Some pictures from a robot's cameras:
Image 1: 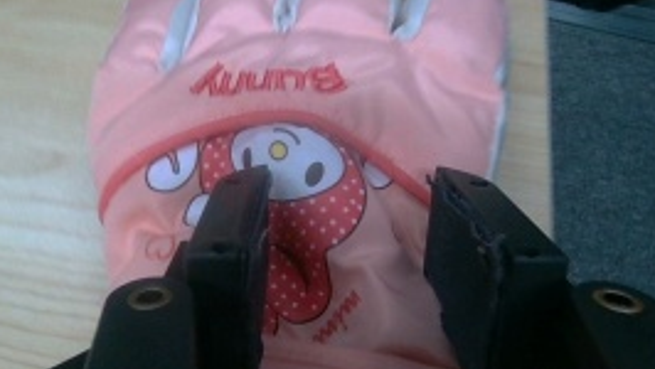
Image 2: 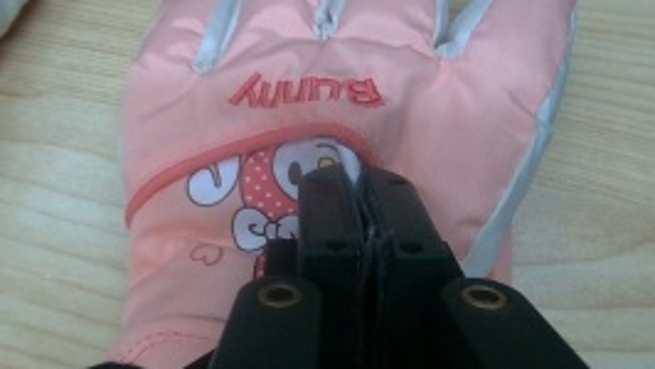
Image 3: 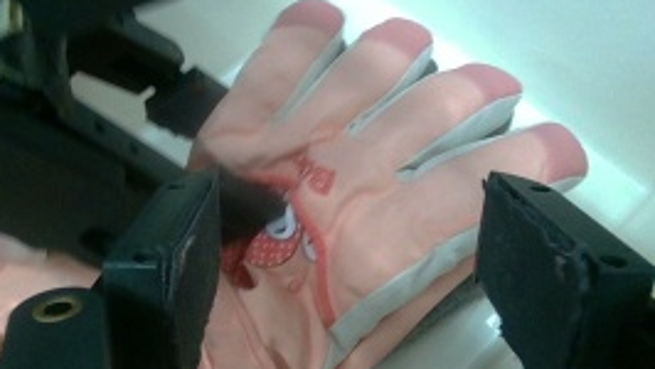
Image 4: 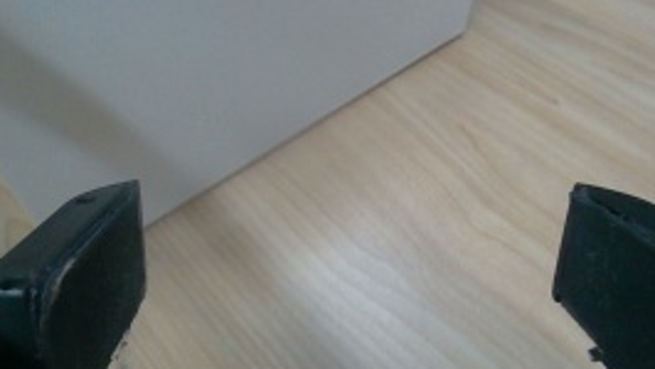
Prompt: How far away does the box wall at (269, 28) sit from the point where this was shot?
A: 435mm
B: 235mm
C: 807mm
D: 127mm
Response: B

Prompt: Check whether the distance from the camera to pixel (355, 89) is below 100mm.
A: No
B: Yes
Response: A

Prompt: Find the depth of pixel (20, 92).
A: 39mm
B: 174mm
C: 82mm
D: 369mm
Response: B

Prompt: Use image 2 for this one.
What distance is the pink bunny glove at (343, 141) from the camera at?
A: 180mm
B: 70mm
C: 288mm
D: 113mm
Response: D

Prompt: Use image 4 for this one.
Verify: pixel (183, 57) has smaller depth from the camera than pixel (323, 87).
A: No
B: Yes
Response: B

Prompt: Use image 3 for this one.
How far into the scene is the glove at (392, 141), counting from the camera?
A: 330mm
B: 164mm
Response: B

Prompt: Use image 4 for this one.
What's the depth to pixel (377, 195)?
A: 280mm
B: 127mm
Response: A

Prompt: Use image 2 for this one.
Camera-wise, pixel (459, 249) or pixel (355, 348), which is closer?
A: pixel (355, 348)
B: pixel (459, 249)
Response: A

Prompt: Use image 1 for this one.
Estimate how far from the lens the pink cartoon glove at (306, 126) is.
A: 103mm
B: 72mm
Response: A

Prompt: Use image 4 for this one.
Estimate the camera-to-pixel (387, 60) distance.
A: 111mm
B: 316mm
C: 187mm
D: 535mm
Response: B

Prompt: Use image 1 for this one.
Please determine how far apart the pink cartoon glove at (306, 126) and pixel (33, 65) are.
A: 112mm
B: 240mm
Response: A

